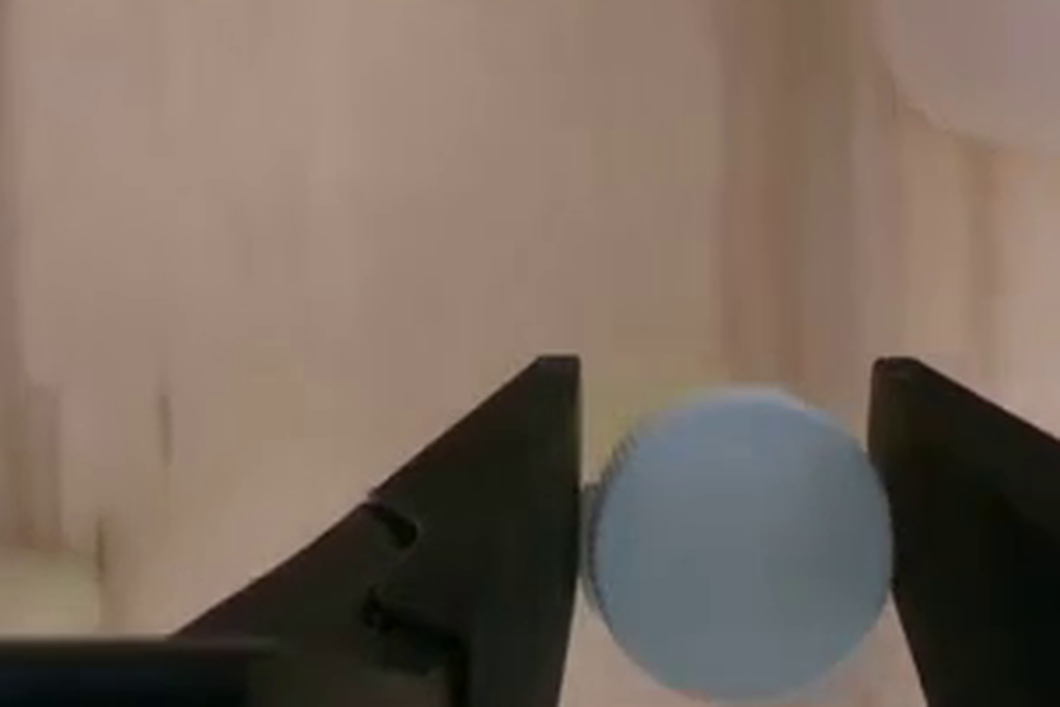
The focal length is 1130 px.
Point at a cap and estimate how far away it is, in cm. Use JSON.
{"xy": [736, 544], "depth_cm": 8.5}
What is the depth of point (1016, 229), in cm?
20.3
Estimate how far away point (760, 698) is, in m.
0.086
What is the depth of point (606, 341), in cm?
19.0
